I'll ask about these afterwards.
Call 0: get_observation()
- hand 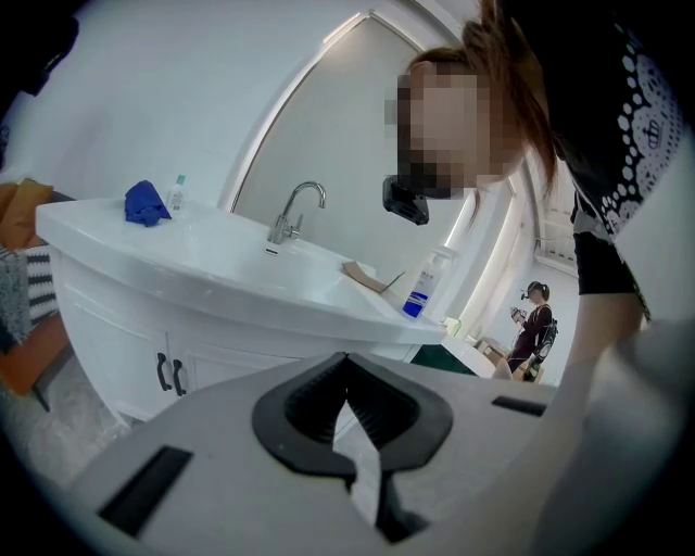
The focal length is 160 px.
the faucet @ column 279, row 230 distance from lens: 57.0 cm
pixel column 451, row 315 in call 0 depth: 183.4 cm
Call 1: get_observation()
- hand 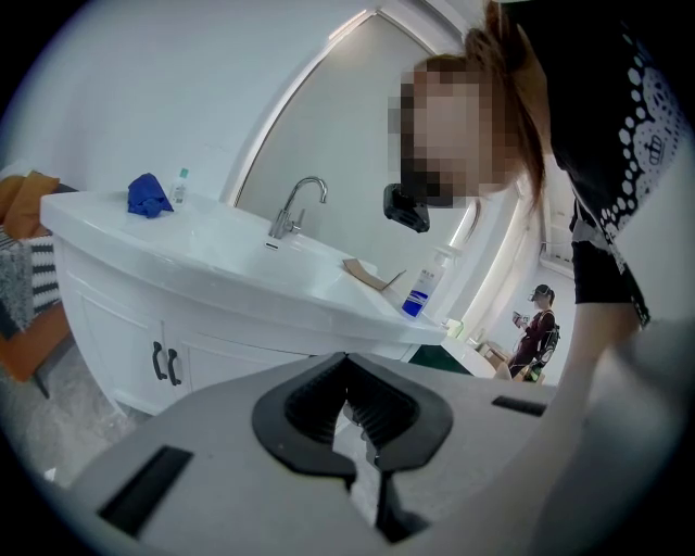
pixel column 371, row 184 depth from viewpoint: 85.8 cm
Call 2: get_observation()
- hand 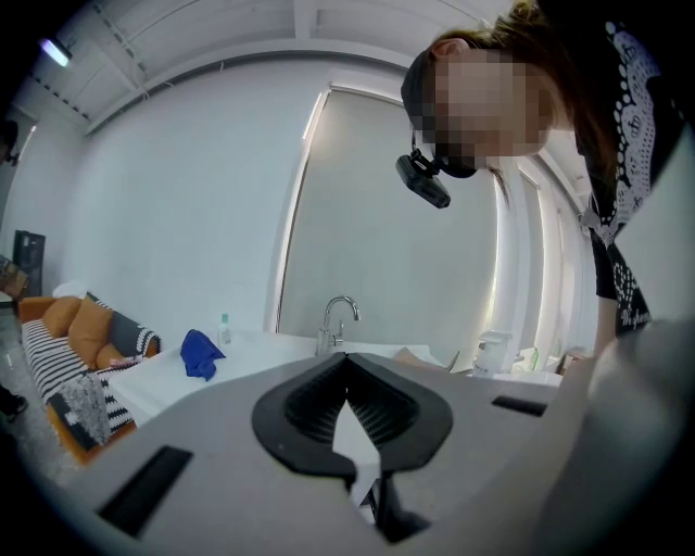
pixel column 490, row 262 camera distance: 103.2 cm
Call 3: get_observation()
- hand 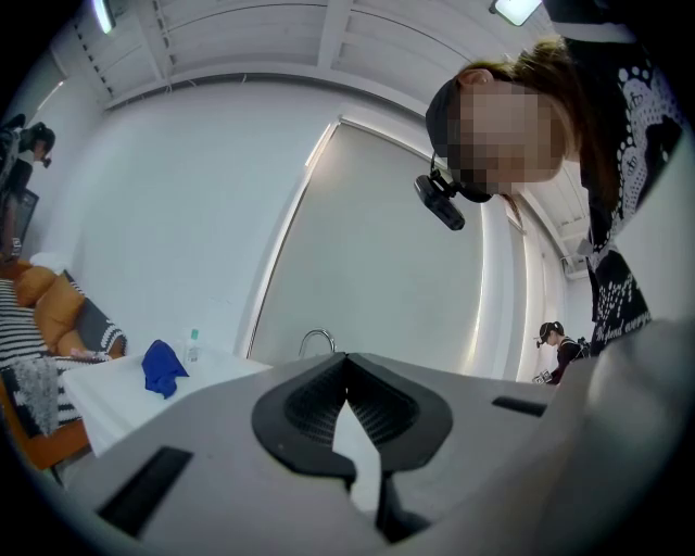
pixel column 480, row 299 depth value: 113.1 cm
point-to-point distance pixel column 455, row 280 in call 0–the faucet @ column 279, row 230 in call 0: 143.6 cm
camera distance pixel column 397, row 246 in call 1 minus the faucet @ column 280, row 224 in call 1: 52.0 cm
